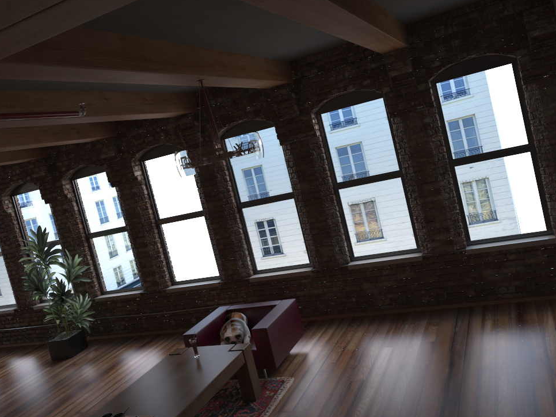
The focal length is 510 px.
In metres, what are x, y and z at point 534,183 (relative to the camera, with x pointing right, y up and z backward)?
(2.90, 0.29, -5.74)

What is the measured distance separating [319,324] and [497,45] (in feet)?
13.0

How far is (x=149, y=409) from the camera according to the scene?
423 centimetres

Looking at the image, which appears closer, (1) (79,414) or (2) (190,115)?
(1) (79,414)

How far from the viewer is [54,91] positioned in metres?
4.77

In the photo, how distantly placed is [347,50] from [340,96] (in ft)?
1.95

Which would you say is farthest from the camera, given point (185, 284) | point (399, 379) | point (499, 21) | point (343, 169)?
point (185, 284)

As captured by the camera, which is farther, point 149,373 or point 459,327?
point 459,327

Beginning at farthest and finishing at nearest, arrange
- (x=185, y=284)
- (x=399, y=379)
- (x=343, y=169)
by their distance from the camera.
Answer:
(x=185, y=284) → (x=343, y=169) → (x=399, y=379)

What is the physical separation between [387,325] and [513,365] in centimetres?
177

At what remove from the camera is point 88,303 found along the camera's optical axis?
8228 millimetres

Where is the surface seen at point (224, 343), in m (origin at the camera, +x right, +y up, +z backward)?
(-0.58, -1.47, -5.65)

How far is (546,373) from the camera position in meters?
4.34

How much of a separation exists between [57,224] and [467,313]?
6.45 metres

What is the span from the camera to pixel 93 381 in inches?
265

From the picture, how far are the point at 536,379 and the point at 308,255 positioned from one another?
3.31 m

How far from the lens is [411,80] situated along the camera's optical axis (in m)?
5.74

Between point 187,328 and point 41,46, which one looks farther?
point 187,328

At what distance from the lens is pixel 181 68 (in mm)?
4100

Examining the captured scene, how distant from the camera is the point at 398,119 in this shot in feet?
19.8

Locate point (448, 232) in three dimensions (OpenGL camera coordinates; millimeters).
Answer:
(2018, -285, -6069)

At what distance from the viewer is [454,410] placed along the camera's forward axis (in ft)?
13.6

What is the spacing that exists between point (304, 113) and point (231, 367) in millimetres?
3227
